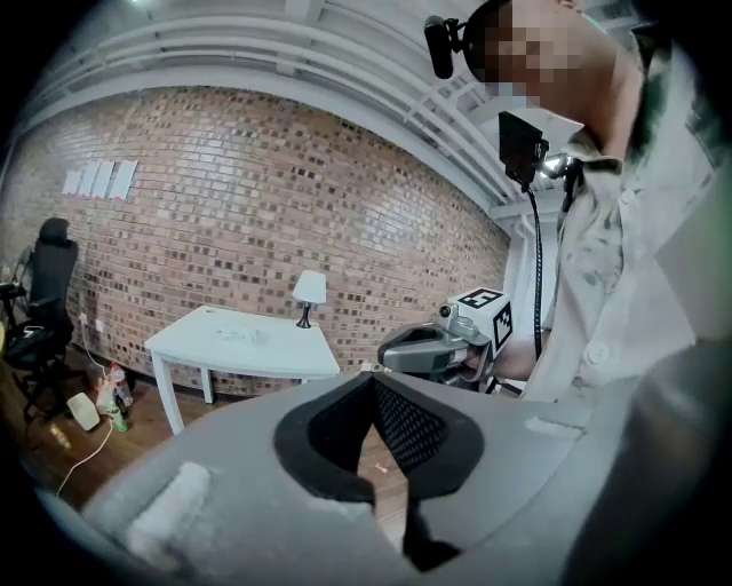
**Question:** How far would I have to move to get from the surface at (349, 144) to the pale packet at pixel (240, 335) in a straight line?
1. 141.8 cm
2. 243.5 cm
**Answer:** 1. 141.8 cm

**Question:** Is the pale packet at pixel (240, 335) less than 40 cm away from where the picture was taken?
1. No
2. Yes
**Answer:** 1. No

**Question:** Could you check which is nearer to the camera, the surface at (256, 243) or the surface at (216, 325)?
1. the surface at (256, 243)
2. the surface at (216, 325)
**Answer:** 2. the surface at (216, 325)

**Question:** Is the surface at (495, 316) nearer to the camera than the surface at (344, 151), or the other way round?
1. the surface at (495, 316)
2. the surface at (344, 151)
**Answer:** 1. the surface at (495, 316)

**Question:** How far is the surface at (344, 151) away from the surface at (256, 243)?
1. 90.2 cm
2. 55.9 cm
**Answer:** 1. 90.2 cm

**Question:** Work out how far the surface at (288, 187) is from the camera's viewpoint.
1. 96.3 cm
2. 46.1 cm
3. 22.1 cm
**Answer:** 1. 96.3 cm

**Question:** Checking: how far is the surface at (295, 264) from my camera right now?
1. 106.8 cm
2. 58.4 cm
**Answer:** 1. 106.8 cm

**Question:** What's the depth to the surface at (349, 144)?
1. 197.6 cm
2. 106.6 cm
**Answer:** 2. 106.6 cm

